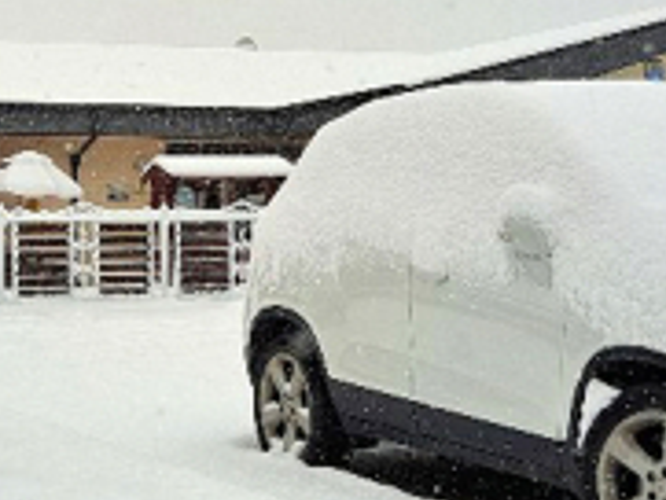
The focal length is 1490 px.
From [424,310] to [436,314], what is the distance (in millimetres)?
73

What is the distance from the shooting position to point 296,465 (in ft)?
22.2

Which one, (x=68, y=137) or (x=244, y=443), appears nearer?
(x=244, y=443)

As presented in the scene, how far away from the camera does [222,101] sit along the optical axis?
29.4m

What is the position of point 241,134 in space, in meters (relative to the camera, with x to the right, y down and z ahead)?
(-1.88, -2.35, 30.12)

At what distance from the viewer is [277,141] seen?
3059cm

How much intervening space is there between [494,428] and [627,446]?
650 mm

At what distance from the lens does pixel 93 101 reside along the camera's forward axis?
27.9 metres

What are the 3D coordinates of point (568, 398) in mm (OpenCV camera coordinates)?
(779, 495, 5176)

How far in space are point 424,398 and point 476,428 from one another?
332 millimetres

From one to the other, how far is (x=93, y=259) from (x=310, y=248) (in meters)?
12.0

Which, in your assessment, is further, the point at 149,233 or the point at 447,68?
the point at 447,68

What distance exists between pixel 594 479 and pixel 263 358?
2.39 m

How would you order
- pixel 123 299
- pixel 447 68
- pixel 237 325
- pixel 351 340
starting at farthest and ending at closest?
pixel 447 68 → pixel 123 299 → pixel 237 325 → pixel 351 340

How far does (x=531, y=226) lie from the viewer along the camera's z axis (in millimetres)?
5328

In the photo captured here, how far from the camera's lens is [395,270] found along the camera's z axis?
609 cm

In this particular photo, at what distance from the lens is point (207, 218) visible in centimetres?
1903

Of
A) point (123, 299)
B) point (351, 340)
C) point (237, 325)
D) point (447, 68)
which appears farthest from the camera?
point (447, 68)

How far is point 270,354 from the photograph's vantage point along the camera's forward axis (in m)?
7.13

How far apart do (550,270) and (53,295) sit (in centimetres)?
1320

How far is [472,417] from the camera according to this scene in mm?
5677

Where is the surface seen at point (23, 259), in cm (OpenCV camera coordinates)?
(-373, 12, 1769)

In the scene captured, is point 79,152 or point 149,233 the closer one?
point 149,233
